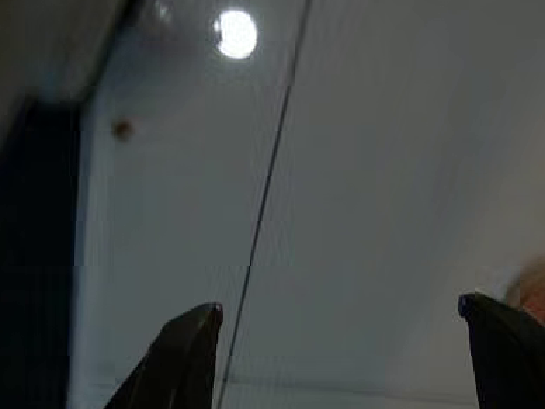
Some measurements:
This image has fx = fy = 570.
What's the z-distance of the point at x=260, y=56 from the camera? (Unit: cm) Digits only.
58.6

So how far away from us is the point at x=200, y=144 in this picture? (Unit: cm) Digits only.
60.6

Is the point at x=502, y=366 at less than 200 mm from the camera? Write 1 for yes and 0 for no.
1

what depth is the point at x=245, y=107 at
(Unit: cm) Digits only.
60.1

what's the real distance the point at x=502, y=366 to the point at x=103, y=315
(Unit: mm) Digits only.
599

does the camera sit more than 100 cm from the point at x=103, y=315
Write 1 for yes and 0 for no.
0

